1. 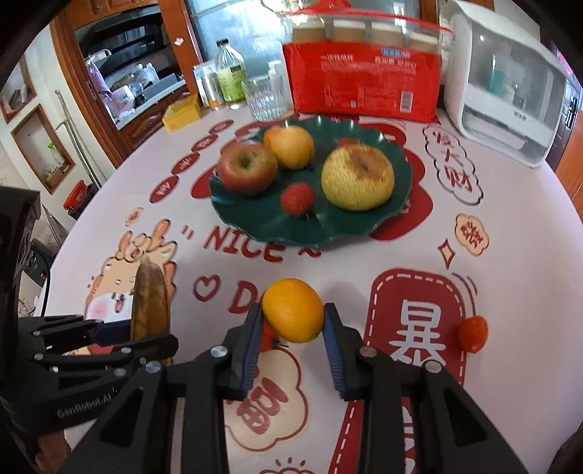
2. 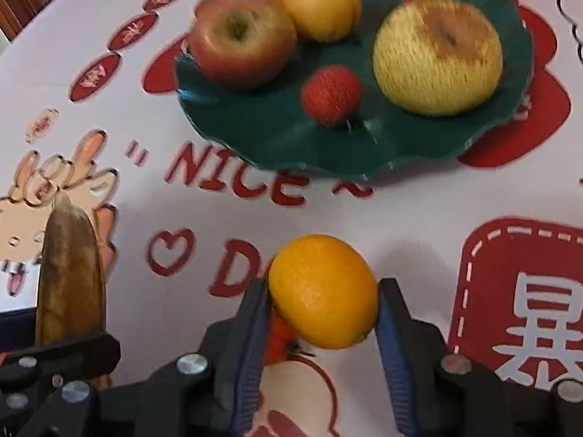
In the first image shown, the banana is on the left.
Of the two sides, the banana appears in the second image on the left.
